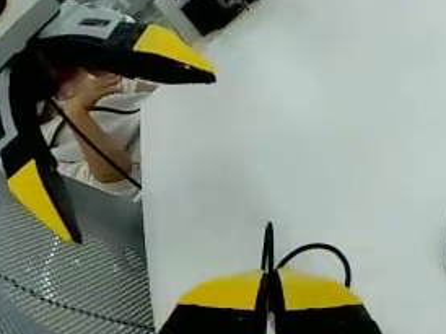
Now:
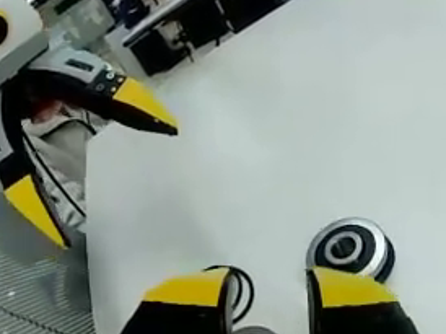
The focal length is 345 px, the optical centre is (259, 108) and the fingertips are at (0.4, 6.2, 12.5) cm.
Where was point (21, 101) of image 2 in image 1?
[40, 78]
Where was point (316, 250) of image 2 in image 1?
out of view
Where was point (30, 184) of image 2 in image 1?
[34, 171]
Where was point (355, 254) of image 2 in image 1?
out of view
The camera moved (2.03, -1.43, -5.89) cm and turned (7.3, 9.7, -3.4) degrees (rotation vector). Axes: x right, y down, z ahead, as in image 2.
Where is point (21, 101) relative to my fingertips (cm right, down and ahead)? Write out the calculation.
In image 1: (40, 78)
Lens distortion: too large to triangulate
Depth by eye: about 22.2 cm
Right of the camera: about -18.5 cm
Down from the camera: about -0.5 cm
Offset = (right, down, depth) - fingertips = (-18.5, -0.5, 22.2) - (0.4, 6.2, 12.5) = (-18.9, -6.7, 9.7) cm
Between the fingers? no
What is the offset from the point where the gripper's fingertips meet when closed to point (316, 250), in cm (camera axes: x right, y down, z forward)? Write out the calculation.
In image 1: out of view, so can't triangulate
Depth by eye: about 16.5 cm
Right of the camera: about 2.9 cm
Down from the camera: about 7.3 cm
Offset = (right, down, depth) - fingertips = (2.9, 7.3, 16.5) - (0.4, 6.2, 12.5) = (2.5, 1.1, 4.0) cm
Between the fingers? no
